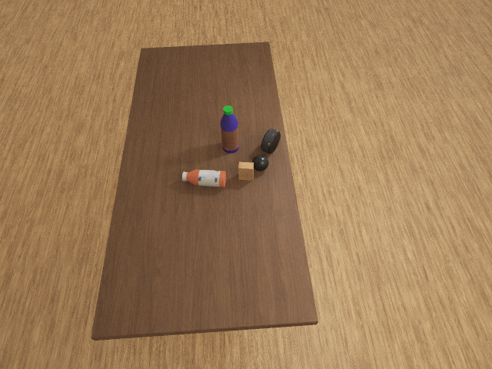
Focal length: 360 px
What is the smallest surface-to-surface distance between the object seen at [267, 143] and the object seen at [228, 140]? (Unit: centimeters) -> 8.3
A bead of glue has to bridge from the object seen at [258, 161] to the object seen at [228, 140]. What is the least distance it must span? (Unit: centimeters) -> 8.4
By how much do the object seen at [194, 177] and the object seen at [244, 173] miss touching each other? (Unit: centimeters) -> 4.3
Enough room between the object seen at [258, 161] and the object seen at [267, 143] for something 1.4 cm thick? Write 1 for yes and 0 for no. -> 1
